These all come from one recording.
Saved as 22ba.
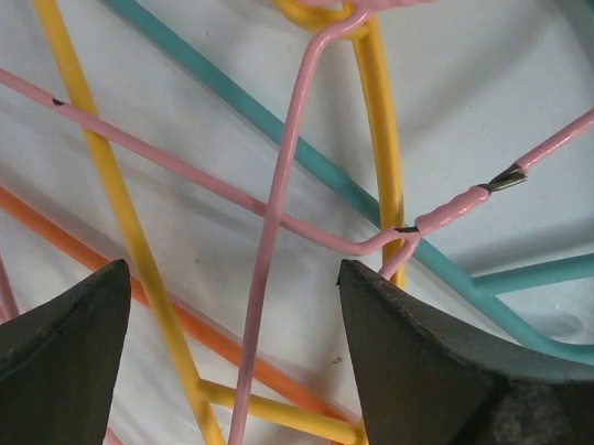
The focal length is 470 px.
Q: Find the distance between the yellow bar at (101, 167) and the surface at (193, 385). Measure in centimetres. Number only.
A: 8.8
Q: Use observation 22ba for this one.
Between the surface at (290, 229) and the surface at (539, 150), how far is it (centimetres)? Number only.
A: 8.0
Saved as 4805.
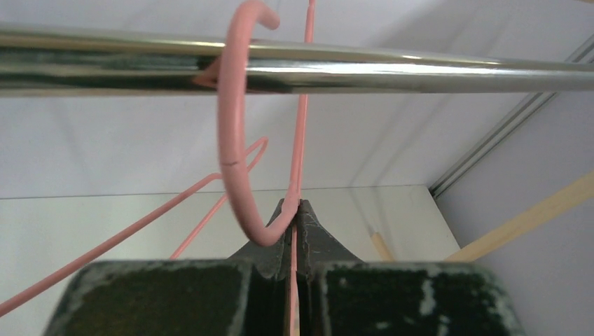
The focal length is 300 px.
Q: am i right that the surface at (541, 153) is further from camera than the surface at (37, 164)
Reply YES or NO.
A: YES
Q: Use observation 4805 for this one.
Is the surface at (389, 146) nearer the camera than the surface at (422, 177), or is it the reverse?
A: surface at (389, 146)
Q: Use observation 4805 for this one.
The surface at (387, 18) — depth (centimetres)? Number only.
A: 42.8
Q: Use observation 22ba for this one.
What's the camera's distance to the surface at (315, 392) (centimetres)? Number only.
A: 18.1
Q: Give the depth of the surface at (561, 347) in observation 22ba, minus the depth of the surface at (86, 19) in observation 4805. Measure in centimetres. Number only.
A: -17.3
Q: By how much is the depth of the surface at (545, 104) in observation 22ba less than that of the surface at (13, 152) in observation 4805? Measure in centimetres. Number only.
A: 30.6
